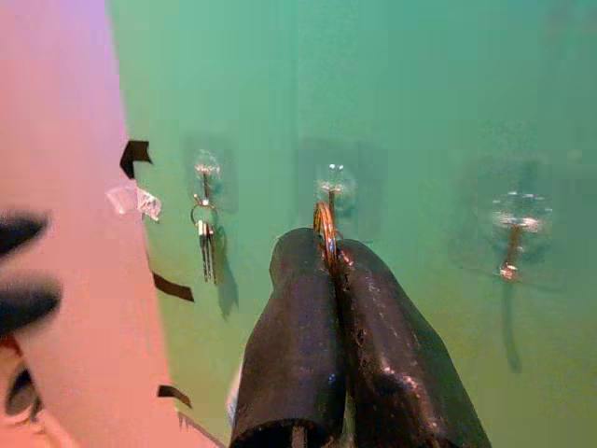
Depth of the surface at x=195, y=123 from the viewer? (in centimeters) 27.6 centimeters.
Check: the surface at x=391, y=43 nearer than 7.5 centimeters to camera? Nope.
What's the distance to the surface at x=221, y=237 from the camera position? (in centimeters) 30.0 centimeters.
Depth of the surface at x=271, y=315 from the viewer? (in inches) 2.6 inches.
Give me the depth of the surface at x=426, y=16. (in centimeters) 16.5 centimeters.
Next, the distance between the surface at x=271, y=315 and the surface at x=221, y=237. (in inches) 9.5 inches.
